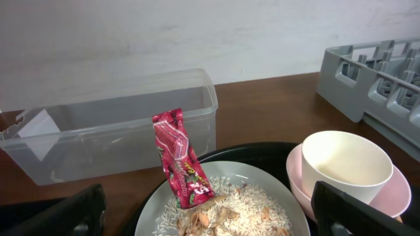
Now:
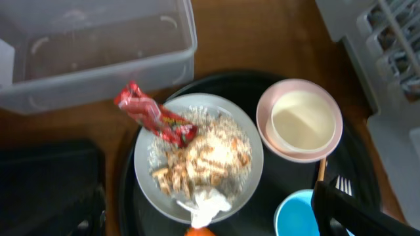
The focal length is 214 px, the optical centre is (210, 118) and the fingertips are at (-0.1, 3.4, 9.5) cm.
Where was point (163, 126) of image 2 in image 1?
[179, 170]
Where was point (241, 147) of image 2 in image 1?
[275, 218]
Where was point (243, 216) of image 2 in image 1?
out of view
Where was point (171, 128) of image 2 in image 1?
[185, 179]
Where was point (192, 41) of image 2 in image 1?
[213, 103]
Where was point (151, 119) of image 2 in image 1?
[172, 155]
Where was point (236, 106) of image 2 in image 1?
[264, 172]
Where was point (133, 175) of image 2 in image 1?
out of view
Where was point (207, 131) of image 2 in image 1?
[230, 195]
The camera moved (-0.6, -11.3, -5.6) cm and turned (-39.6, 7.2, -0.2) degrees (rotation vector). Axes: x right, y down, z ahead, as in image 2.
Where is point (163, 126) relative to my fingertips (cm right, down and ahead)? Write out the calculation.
In image 1: (179, 170)
Lens distortion: small
With the camera's turn undone = (179, 170) rotated by (39.6, -7.2, 0.2) degrees = (146, 13)
Shift in y = 13 - 126 = -113 px
Pixels from centre = 13 - 118 = -105 px
Depth = (focal length × move down - pixels from centre × move ahead) / shift = (214 × (-11.3) - (-105) × (-5.6)) / (-113) = (-2418.2 - 588) / (-113) = -3006.2 / (-113) = 26.6 cm
Right of the camera = (x - centre x) × depth / focal length = (163 - 210) × 26.6 / 214 = -5.8 cm
Down from the camera = (y - centre y) × depth / focal length = (126 - 118) × 26.6 / 214 = 1.0 cm
Offset = (right, down, depth) - fingertips = (-5.8, 1.0, 26.6) - (-0.1, 3.4, 9.5) = (-5.7, -2.4, 17.1) cm
Between the fingers? no
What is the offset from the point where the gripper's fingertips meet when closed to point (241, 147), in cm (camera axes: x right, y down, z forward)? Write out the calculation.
In image 1: (275, 218)
Lens distortion: small
With the camera's turn undone = (275, 218) rotated by (39.6, -7.2, 0.2) degrees = (242, 62)
Shift in y = 62 - 147 = -85 px
Pixels from centre = 62 - 118 = -56 px
Depth = (focal length × move down - pixels from centre × move ahead) / shift = (214 × (-11.3) - (-56) × (-5.6)) / (-85) = (-2418.2 - 313.6) / (-85) = -2731.8 / (-85) = 32.1 cm
Right of the camera = (x - centre x) × depth / focal length = (241 - 210) × 32.1 / 214 = 4.7 cm
Down from the camera = (y - centre y) × depth / focal length = (147 - 118) × 32.1 / 214 = 4.4 cm
Offset = (right, down, depth) - fingertips = (4.7, 4.4, 32.1) - (-0.1, 3.4, 9.5) = (4.8, 1.0, 22.6) cm
Between the fingers? no
